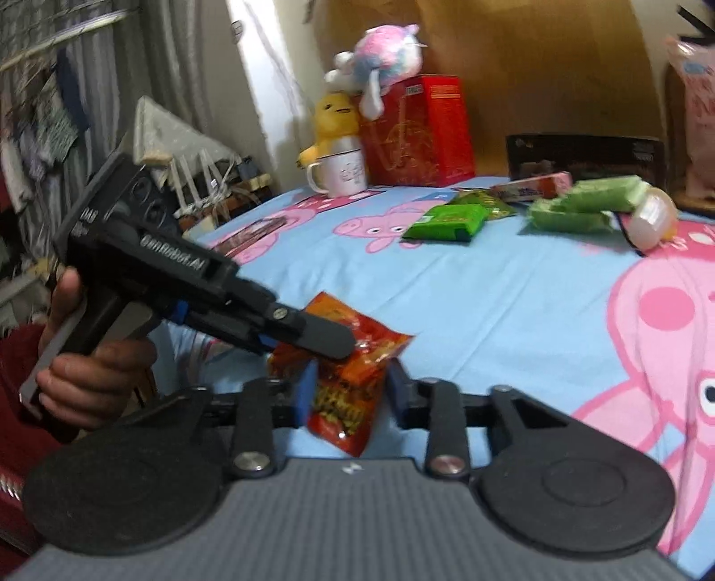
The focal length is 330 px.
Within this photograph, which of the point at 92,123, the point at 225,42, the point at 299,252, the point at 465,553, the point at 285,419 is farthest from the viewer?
the point at 92,123

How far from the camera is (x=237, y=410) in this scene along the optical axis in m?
0.074

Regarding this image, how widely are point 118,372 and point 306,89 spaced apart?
93.2cm

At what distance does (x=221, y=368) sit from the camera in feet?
0.692

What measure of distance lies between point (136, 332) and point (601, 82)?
2.051ft

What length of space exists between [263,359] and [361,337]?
77 mm

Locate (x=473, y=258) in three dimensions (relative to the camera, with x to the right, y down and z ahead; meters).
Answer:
(0.100, -0.021, 0.255)

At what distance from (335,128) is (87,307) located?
1.970ft

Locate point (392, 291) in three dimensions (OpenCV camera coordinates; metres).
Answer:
(0.032, 0.005, 0.242)

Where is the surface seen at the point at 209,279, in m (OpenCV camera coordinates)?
(-0.064, -0.002, 0.144)

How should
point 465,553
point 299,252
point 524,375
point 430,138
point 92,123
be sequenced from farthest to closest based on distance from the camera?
point 92,123 > point 430,138 > point 299,252 > point 524,375 > point 465,553

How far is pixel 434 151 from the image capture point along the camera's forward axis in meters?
0.511

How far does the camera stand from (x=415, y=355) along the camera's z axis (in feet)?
0.574

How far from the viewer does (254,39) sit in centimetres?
75.0

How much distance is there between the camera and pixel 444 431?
0.068m

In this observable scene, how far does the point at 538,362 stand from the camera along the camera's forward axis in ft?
0.464

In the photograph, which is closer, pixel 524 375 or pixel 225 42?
pixel 524 375

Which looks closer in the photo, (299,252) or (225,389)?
(225,389)

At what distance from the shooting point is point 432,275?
246 mm

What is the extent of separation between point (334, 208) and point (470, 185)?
22.8cm

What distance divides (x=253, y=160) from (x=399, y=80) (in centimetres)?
55.9

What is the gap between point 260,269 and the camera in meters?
0.362
